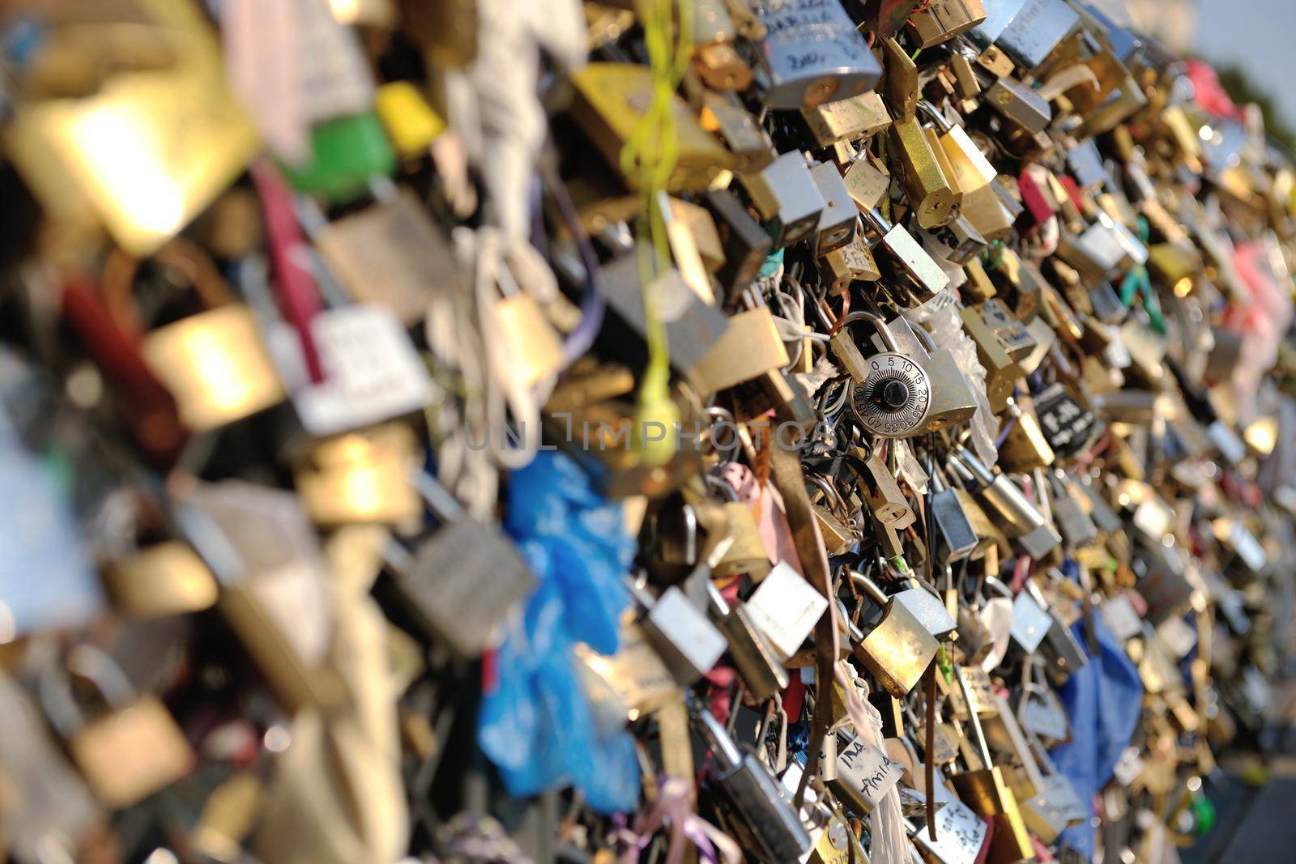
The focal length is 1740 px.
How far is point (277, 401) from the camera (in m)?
0.646
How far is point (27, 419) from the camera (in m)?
0.608
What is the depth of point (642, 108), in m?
0.772
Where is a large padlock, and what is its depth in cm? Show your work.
Location: (201, 345)
Endpoints: (126, 258), (253, 414)
Apparent span = √((253 - 126)² + (414 - 258)²) = 201 px
Real span ≈ 7.3 cm
Depth = focal length × real span / apparent span = 1740 × 7.3 / 201 = 63.2 cm
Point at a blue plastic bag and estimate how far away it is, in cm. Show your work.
Location: (548, 632)
Endpoints: (559, 785), (561, 453)
Apparent span = √((561 - 559)² + (785 - 453)²) = 332 px
Real span ≈ 14.5 cm
Depth = focal length × real span / apparent span = 1740 × 14.5 / 332 = 76.0 cm
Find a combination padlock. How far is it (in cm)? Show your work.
Location: (889, 388)
Endpoints: (868, 312), (904, 436)
Apparent span = √((904 - 868)² + (436 - 312)²) = 129 px
Real span ≈ 7.6 cm
Depth = focal length × real span / apparent span = 1740 × 7.6 / 129 = 102.5 cm
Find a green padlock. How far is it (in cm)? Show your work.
Location: (343, 158)
Endpoints: (296, 188), (385, 132)
Apparent span = √((385 - 296)² + (188 - 132)²) = 105 px
Real span ≈ 4.0 cm
Depth = focal length × real span / apparent span = 1740 × 4.0 / 105 = 66.3 cm
